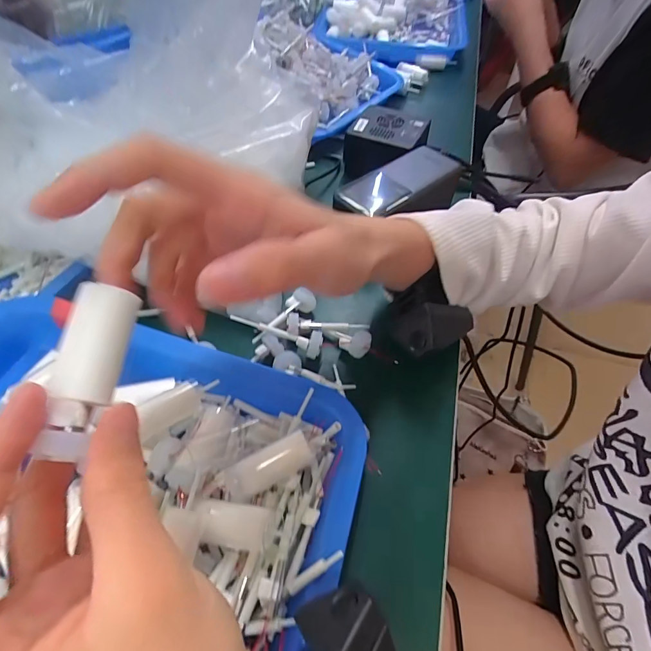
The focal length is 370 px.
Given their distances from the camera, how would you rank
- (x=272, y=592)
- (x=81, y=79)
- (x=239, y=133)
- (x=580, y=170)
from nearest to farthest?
(x=272, y=592) < (x=81, y=79) < (x=239, y=133) < (x=580, y=170)

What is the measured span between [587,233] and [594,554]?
244mm

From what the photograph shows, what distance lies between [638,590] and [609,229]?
0.827 ft

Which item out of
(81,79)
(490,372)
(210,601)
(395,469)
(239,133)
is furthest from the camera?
(490,372)

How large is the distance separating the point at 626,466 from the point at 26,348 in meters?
0.436

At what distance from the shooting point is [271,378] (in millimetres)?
239

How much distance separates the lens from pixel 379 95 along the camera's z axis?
0.503m

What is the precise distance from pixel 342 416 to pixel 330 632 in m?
0.109

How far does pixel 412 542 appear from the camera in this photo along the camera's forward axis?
8.84 inches

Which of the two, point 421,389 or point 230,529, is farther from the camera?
point 421,389

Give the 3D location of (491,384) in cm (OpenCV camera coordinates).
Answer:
(40.8, 14.4, 89.6)

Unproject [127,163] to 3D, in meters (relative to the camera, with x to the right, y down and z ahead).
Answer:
(-0.067, -0.055, 0.125)

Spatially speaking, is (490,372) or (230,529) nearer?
(230,529)

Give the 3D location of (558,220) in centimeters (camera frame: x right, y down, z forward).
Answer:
(17.4, -7.8, 27.3)

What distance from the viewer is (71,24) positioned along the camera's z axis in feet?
2.089

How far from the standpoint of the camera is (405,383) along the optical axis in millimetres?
262

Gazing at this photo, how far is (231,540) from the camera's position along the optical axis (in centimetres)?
18.1

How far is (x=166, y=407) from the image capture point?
21.1cm

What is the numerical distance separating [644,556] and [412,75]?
2.037 ft

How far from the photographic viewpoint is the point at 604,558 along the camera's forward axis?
10.86 inches

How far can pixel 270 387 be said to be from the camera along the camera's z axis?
0.240 m

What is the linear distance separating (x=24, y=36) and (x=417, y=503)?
48.1 cm

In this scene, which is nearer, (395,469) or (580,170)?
(395,469)
